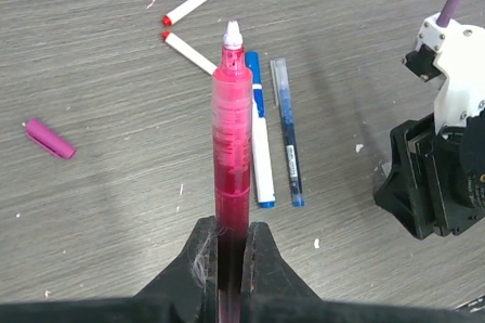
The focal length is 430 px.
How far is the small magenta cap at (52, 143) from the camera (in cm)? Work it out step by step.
Physical size ≈ 4.1 cm
Opposite edges: (27, 124), (71, 157)
Size in pixels = √((71 − 27)² + (157 − 124)²) = 55 px
Depth = focal length × physical size ÷ size in pixels = 430 × 4.1 ÷ 55 = 32.1 cm
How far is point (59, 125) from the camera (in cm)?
34.7
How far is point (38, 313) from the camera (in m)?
0.035
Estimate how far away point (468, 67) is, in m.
0.285
